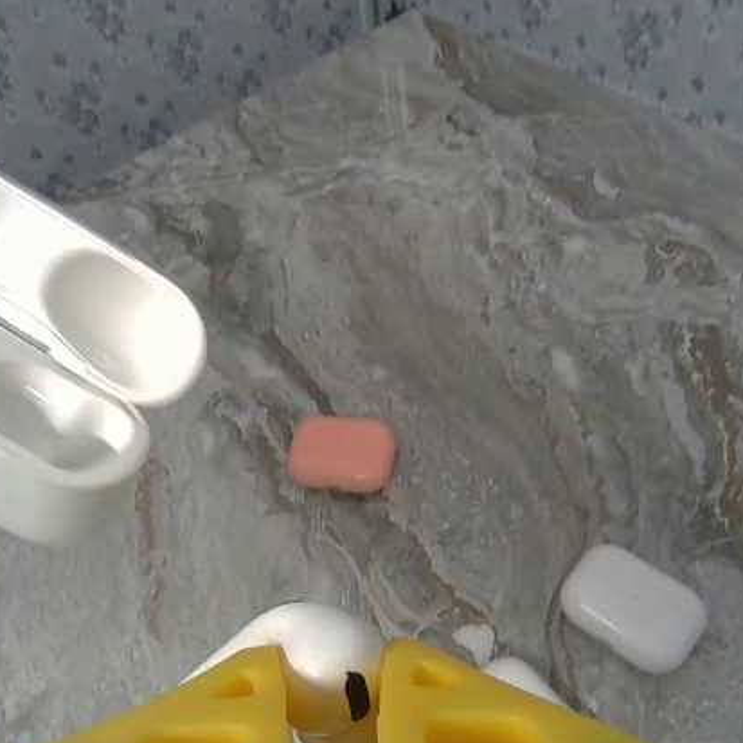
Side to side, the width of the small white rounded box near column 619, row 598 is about 41 millimeters.
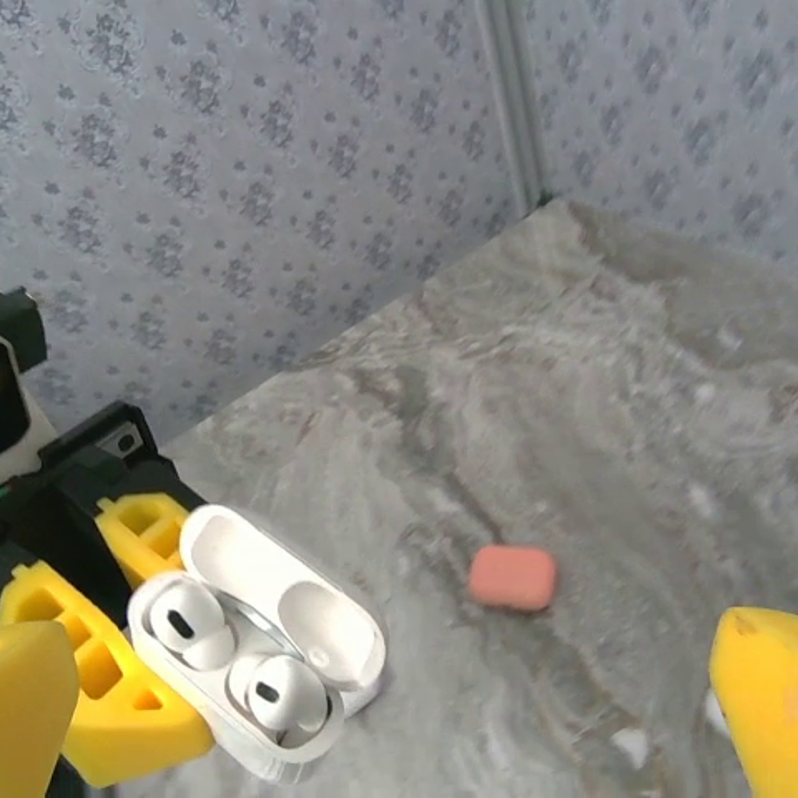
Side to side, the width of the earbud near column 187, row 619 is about 14 millimeters.
